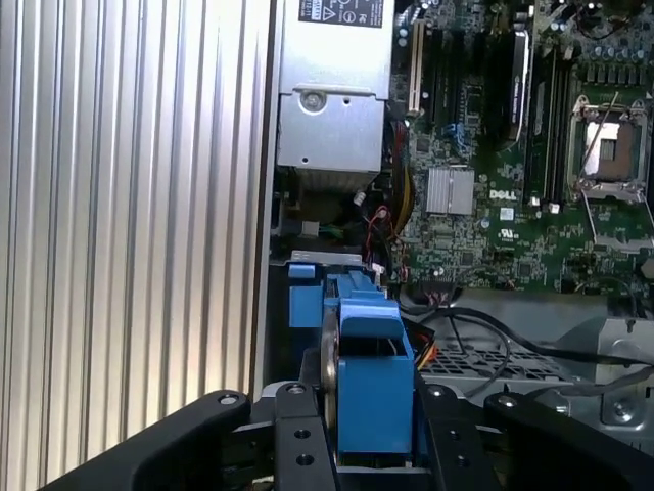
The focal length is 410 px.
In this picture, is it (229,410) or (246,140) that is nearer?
(229,410)

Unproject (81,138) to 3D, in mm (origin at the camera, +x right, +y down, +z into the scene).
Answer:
(-247, -112, 401)

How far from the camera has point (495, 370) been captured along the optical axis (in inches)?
13.30

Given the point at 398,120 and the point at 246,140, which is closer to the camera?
the point at 398,120

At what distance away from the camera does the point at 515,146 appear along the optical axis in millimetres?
392

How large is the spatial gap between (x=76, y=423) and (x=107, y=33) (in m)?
0.397

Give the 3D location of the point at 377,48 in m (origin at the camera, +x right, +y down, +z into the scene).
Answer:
(0.030, -0.121, 0.241)

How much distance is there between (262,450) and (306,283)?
154 mm

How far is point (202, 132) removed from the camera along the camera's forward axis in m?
0.406

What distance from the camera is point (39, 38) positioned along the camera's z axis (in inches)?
15.58

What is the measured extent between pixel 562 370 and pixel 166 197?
40.1 cm

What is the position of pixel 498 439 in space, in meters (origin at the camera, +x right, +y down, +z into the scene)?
(0.044, 0.049, 0.104)

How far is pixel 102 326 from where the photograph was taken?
0.409 meters

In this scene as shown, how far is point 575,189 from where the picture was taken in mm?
393

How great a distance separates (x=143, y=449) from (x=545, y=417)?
0.096m

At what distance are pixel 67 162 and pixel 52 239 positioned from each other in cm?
8.0

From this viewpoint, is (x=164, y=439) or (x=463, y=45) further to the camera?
(x=463, y=45)

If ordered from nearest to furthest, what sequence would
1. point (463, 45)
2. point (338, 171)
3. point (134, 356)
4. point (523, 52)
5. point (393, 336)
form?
point (393, 336) < point (338, 171) < point (523, 52) < point (463, 45) < point (134, 356)

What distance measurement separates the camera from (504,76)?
34.3 cm

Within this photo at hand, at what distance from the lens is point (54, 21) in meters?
0.396

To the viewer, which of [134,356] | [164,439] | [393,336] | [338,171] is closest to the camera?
[164,439]

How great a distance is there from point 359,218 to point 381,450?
292 mm

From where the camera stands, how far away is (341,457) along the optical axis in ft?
0.389
